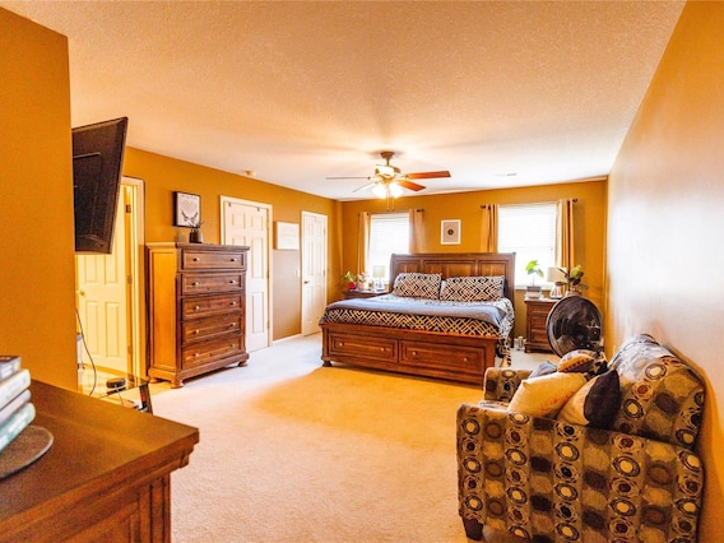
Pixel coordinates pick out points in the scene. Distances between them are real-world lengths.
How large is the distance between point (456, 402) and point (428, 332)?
0.83 meters

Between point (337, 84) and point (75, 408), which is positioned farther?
point (337, 84)

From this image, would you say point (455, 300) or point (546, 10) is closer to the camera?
point (546, 10)

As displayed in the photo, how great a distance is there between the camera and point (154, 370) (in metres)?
3.96

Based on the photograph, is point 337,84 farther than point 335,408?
No

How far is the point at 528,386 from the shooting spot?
1.69 metres

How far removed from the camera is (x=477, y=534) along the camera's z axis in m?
1.72

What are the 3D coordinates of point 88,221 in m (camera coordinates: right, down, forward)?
(-1.28, -0.24, 1.85)

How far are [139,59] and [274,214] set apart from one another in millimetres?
3561

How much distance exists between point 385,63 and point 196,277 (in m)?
2.83

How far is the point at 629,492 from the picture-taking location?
138cm

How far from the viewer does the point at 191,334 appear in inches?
155

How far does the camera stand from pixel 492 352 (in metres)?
3.69

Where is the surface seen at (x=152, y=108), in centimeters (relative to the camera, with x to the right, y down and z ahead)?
(-153, -119, 285)

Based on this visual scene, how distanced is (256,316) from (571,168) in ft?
14.6

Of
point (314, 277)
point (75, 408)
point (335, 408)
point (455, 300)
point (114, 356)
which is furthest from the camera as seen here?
point (314, 277)

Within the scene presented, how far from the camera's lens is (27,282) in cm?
183

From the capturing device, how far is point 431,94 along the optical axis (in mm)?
2534

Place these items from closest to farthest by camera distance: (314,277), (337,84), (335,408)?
(337,84)
(335,408)
(314,277)

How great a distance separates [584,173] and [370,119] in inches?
131

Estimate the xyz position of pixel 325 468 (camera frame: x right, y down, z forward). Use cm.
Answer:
(-21, 118, 229)

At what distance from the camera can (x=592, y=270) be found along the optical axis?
5.24 meters

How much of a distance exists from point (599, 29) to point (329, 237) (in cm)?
548
